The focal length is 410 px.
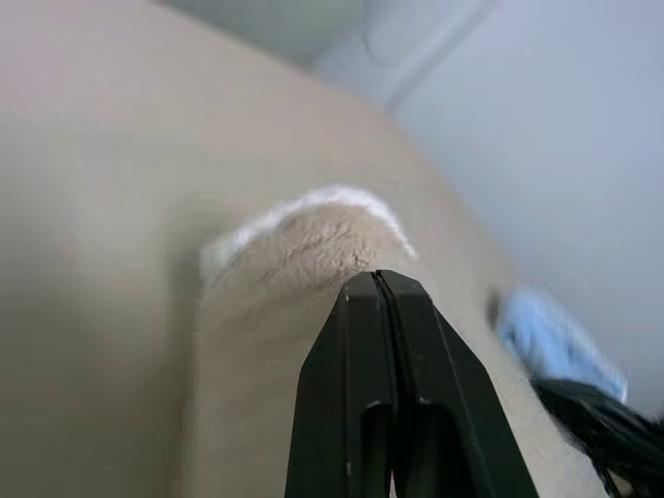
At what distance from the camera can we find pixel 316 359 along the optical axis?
0.221 ft

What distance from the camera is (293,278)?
4.81 inches

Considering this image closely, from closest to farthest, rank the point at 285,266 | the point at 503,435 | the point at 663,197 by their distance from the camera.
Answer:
1. the point at 503,435
2. the point at 285,266
3. the point at 663,197

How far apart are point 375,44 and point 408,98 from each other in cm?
14.3

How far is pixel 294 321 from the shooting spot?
112 millimetres

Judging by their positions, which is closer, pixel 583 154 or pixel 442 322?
pixel 442 322

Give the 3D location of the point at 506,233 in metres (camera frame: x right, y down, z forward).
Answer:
(0.390, -0.037, 0.910)

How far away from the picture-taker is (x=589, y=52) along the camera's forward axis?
0.832m

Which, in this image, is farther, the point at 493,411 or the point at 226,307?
the point at 226,307

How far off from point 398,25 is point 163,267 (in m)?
0.890

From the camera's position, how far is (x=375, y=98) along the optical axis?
94.7 centimetres

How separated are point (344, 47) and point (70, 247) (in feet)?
3.017

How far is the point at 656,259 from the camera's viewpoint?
2.777 feet

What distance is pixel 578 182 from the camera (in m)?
0.856

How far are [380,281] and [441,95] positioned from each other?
2.995 ft

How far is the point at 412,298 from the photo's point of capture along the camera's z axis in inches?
3.02

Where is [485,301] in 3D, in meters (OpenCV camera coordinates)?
(0.204, 0.068, 0.544)

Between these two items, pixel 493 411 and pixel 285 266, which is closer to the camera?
pixel 493 411

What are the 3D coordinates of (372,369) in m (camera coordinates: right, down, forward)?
(0.006, 0.018, 0.063)

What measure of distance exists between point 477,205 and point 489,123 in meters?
0.178

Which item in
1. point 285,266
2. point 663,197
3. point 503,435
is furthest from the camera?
point 663,197

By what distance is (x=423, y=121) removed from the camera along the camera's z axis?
36.33 inches

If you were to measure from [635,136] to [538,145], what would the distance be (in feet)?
0.619
